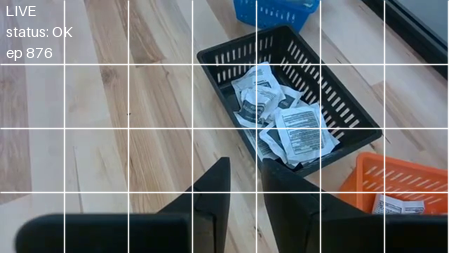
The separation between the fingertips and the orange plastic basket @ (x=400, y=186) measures seventeen centimetres.
